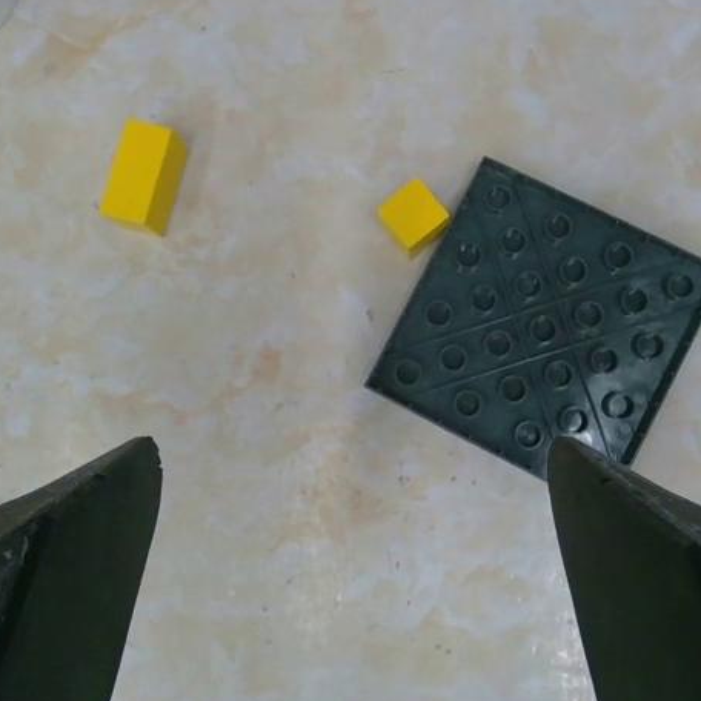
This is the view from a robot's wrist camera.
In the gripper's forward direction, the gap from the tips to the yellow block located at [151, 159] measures 8 inches.
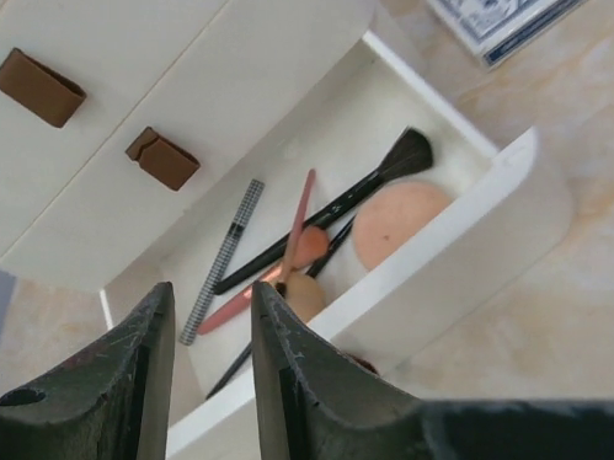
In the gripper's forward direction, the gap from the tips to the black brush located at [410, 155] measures 5 inches.
